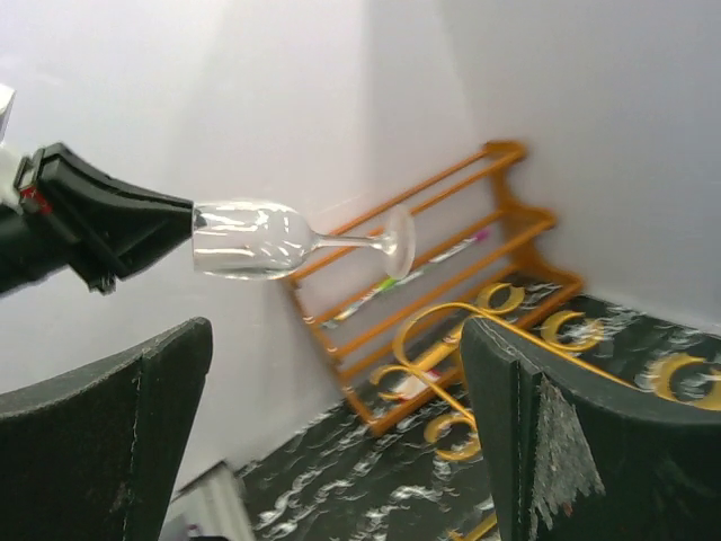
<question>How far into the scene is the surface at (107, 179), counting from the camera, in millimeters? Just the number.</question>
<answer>339</answer>
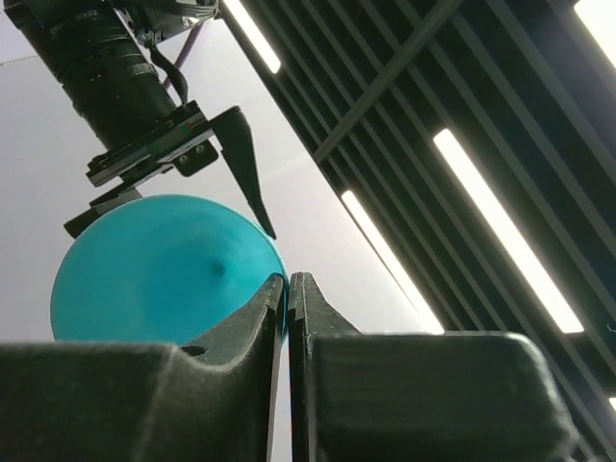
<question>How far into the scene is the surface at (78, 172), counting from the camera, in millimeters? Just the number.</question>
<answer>657</answer>
